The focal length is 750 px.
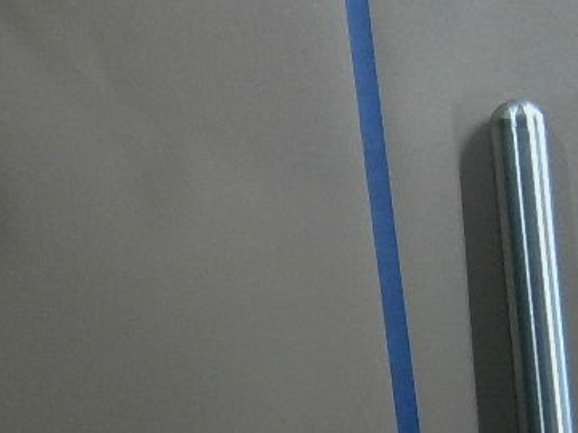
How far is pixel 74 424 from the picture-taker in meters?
0.33

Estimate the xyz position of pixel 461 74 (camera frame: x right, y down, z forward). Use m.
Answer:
(0.076, -0.062, 0.323)

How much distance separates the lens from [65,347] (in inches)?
13.00

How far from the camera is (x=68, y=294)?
329mm

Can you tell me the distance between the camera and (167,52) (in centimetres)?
32.2

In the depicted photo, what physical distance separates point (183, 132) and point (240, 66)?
3.7 centimetres

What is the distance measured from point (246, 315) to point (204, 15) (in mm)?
131

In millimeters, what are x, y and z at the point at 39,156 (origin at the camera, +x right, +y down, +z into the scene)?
(-107, -26, 325)

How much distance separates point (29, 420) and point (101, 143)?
12.5cm

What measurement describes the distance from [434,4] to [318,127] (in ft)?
0.24

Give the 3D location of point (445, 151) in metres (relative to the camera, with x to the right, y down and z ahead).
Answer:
(0.069, -0.029, 0.325)

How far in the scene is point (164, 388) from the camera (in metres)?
0.33

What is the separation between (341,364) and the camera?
0.33 meters

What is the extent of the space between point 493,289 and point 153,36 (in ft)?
0.61

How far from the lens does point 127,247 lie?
1.074ft

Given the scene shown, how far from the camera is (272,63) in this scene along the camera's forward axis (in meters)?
0.32

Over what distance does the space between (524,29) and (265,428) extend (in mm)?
210

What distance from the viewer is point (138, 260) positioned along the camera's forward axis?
328mm
